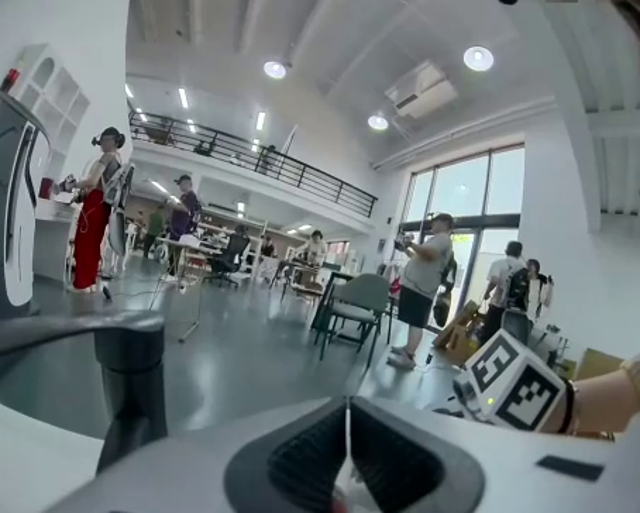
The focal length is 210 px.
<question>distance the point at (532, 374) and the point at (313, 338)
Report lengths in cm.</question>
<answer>Looks like 216.9 cm.</answer>
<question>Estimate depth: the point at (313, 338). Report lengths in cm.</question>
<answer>It's 211.5 cm away.</answer>
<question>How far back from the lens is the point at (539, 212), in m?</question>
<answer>2.378 m or so.</answer>
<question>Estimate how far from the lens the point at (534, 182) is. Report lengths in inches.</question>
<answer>The camera is 99.0 in from the point at (534, 182).</answer>
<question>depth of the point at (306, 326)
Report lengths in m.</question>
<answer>Its depth is about 2.514 m.</answer>
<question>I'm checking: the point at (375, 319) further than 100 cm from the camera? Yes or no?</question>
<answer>Yes.</answer>
